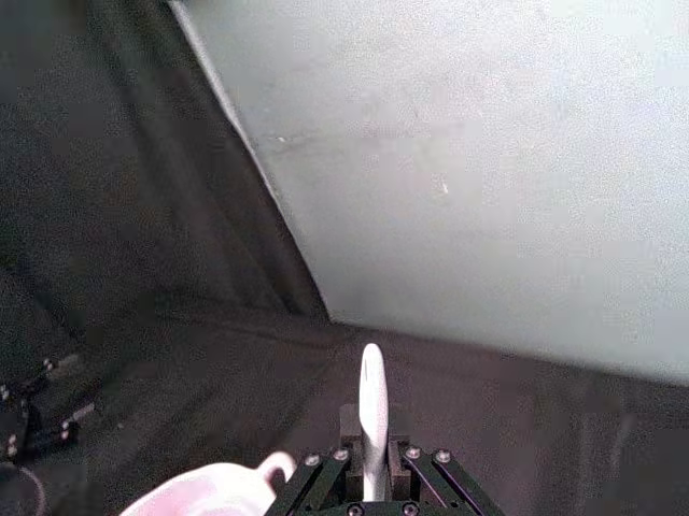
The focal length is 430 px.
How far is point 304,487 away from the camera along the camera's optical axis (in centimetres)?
11.3

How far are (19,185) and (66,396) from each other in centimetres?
35.2

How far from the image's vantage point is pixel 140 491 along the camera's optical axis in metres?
0.43

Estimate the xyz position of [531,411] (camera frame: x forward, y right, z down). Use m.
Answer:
(0.349, 0.155, 0.126)

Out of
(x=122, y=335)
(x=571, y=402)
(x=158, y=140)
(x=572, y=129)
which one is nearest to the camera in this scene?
(x=571, y=402)

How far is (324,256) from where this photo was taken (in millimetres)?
1021

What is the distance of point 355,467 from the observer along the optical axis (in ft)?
0.41

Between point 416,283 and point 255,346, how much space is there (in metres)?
0.44

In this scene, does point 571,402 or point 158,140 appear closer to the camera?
point 571,402

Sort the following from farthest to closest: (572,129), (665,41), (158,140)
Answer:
(158,140) > (572,129) > (665,41)

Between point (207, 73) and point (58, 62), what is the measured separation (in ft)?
0.79

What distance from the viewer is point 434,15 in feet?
1.81

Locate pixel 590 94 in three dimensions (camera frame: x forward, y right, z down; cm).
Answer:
(50.9, 29.9, -20.0)

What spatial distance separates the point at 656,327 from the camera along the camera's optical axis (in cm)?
65.5

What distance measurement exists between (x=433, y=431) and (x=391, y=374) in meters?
0.08

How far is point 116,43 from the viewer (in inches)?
28.24

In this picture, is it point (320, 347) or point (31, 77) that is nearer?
point (320, 347)

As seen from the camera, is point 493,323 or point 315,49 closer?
point 315,49

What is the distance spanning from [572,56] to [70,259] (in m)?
0.83

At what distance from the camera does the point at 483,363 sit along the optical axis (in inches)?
15.73

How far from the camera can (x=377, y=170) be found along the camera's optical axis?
0.77 metres

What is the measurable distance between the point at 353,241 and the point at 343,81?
348mm

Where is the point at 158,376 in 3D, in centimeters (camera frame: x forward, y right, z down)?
(58.0, -25.5, 16.2)
